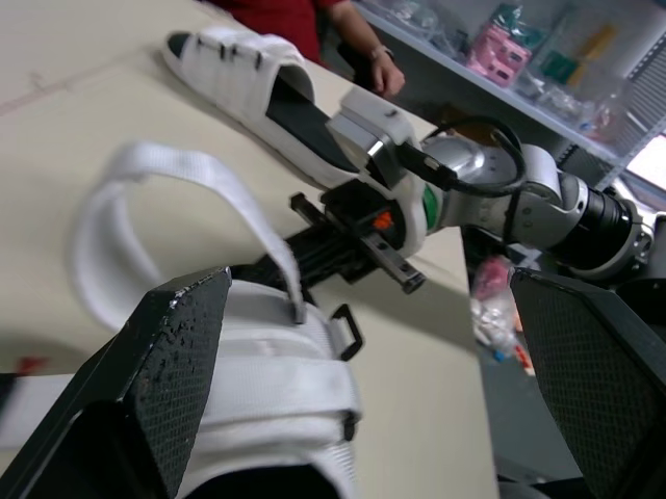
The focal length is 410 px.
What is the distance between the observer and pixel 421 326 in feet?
1.08

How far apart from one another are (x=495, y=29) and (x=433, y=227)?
4.384 ft

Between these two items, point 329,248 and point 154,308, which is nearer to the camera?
point 154,308

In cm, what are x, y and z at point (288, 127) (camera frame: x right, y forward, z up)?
(-4.5, 40.1, 12.1)

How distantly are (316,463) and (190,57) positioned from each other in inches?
15.81

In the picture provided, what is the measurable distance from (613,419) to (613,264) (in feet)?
0.99

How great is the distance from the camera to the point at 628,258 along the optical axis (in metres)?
0.31

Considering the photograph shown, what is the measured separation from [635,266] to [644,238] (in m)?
0.02

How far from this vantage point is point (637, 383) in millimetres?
61

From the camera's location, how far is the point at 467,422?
28.0cm

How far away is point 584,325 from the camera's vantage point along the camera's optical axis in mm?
73

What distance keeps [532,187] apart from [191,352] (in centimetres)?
27.3

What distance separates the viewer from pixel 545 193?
288mm

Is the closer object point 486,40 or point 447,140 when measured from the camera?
point 447,140

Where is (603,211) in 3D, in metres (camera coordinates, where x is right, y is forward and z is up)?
(0.201, 0.306, 0.030)

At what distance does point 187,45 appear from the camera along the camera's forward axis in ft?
1.35

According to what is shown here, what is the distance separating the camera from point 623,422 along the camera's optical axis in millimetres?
63

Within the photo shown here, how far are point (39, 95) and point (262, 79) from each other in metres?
0.19

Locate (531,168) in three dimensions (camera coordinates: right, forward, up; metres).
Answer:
(0.138, 0.288, 0.058)

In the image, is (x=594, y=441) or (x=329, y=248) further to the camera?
(x=329, y=248)

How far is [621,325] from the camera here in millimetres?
67

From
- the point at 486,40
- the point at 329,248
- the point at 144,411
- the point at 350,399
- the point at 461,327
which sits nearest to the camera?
the point at 144,411

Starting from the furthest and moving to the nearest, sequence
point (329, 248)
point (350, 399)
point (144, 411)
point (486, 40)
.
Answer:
point (486, 40) > point (329, 248) > point (350, 399) > point (144, 411)
